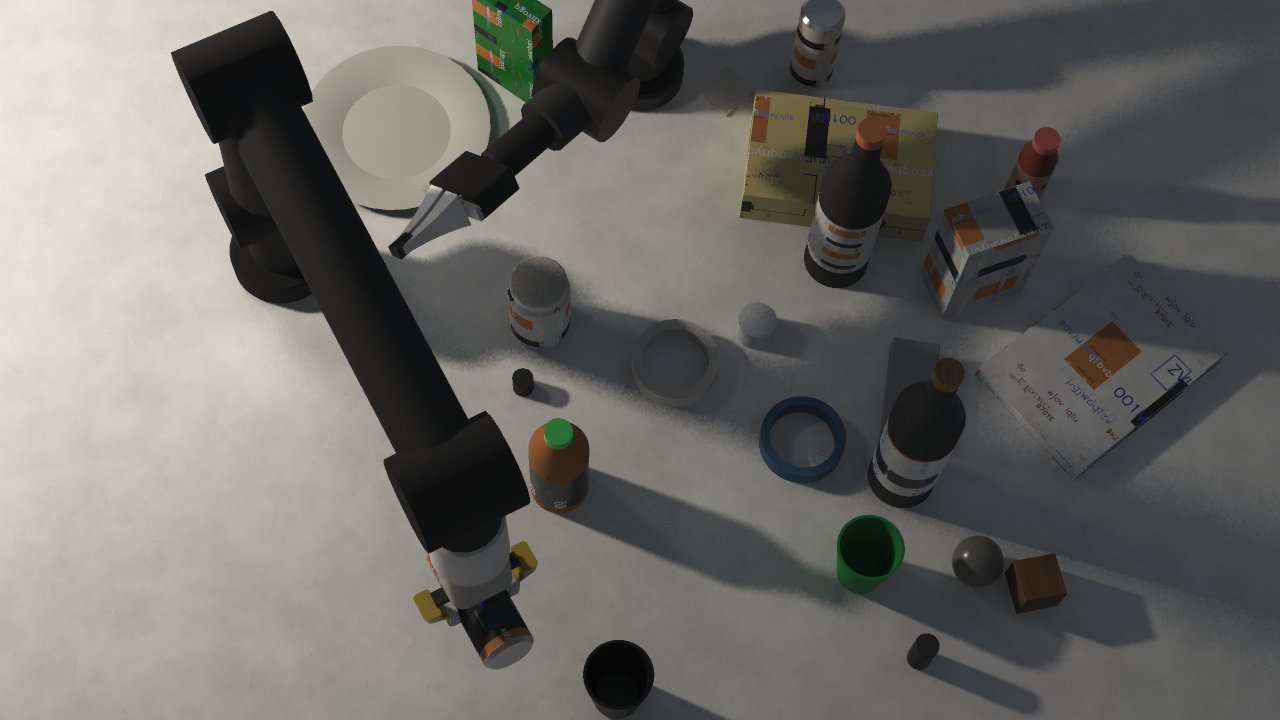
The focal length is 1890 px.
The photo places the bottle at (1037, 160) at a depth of 2.18 metres.
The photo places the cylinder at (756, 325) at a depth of 2.17 metres.
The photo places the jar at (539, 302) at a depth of 2.08 metres.
